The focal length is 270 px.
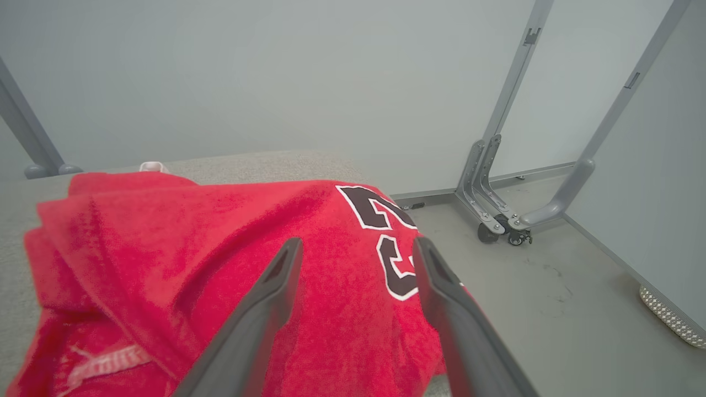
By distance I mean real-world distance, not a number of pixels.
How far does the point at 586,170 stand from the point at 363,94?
1.885 ft

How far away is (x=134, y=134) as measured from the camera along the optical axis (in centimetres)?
51.0

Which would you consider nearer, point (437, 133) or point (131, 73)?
point (131, 73)

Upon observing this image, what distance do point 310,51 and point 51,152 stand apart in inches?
20.68

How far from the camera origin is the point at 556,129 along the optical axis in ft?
2.742

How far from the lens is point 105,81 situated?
0.444 metres

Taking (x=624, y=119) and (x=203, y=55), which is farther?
(x=624, y=119)

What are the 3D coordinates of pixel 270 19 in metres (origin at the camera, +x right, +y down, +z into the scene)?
(-0.140, -0.347, 0.464)

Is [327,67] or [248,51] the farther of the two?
[327,67]

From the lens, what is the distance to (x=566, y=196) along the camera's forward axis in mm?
720

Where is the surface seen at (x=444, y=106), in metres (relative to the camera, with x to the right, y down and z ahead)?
(0.228, -0.278, 0.661)

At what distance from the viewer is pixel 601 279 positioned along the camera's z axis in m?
0.701

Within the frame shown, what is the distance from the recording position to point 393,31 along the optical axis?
1.741ft

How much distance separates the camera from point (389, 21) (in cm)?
51.7

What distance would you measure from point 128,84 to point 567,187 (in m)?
1.003

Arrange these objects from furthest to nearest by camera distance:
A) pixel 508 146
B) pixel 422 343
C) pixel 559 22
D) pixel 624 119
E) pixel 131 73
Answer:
pixel 508 146
pixel 559 22
pixel 624 119
pixel 131 73
pixel 422 343

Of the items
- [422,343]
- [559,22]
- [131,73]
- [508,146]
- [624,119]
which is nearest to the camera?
[422,343]

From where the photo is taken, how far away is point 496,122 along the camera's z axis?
2.367ft

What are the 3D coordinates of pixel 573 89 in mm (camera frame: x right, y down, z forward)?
(631, -370, 747)

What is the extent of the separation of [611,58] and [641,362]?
0.783 m

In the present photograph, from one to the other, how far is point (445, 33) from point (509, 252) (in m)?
0.567

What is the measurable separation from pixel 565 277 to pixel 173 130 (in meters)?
0.978

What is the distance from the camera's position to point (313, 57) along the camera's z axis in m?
0.521
